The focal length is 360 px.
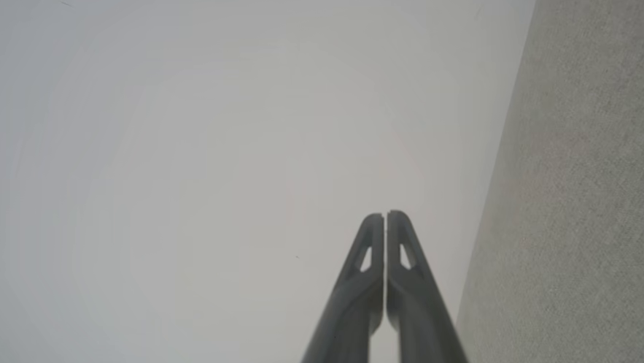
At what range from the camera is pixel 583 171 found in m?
0.22

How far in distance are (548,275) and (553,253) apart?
0.067ft

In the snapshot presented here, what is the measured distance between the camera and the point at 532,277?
0.30 metres

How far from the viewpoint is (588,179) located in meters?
0.21

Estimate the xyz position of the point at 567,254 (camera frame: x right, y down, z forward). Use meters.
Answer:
(0.177, 0.054, 0.238)

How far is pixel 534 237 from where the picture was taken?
29.4 centimetres

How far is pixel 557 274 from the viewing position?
25.3 centimetres

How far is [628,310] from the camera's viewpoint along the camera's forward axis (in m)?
0.18

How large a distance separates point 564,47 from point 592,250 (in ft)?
0.51

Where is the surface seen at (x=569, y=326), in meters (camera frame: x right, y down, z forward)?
(0.176, 0.105, 0.237)

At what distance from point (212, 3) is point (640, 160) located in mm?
467

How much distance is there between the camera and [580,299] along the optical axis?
221 mm

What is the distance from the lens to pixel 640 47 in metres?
0.16

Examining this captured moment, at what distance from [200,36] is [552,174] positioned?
1.419 ft

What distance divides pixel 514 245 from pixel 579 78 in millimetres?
182

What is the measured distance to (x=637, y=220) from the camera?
0.17 meters

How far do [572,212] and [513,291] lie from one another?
5.48 inches

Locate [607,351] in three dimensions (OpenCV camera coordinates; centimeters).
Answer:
(17.0, 10.3, 19.4)
